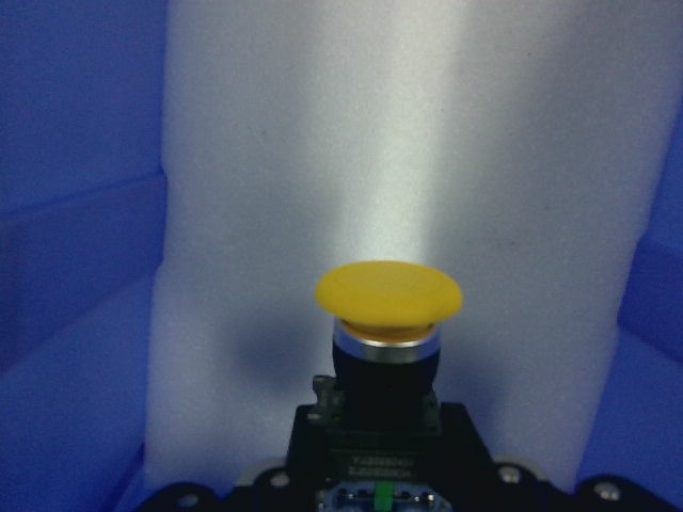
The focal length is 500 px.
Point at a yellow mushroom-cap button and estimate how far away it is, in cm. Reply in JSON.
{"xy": [380, 293], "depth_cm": 14.2}
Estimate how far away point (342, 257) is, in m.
0.182
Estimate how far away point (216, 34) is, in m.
0.164
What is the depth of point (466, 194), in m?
0.177
